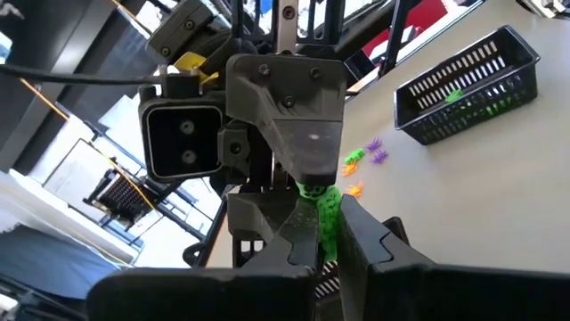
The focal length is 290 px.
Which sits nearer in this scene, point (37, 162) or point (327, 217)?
point (327, 217)

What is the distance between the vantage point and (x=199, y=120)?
0.544 ft

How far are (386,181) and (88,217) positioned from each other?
166.08 inches

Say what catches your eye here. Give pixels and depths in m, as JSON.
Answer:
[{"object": "green trinket", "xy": [325, 212], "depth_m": 0.092}]

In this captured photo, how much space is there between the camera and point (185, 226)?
115.03 inches

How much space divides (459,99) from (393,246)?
1.051 feet

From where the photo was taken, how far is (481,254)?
0.244 meters

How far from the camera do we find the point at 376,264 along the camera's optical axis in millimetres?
59

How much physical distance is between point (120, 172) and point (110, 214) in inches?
18.30

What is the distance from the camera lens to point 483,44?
36.6cm

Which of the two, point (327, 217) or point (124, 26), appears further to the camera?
point (124, 26)

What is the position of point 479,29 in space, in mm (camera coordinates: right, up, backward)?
(323, 224, -481)

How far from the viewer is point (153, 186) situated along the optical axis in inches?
87.66

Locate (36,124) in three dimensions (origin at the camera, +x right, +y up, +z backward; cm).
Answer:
(-272.6, 42.1, -310.2)

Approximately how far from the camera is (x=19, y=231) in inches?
126.36

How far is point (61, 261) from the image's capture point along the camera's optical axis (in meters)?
3.175

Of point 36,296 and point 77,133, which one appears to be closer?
point 36,296

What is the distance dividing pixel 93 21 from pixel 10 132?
158.8 centimetres
